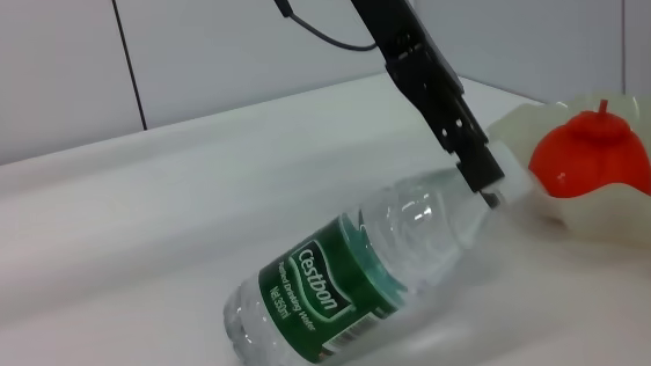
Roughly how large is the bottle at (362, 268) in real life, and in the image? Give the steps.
Actual span ≈ 18.7 cm
Opposite edges: (238, 354), (516, 162)
Apparent span = √((516 − 238)² + (354 − 162)²) = 338 px
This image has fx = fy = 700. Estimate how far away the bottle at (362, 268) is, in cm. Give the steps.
Distance = focal length × actual span / apparent span = 700 × 18.7 / 338 = 38.7 cm
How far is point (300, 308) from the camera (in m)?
0.374
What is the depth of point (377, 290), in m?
0.359
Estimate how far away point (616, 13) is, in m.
0.661
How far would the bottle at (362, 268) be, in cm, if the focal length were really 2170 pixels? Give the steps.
Distance = focal length × actual span / apparent span = 2170 × 18.7 / 338 = 120.1 cm
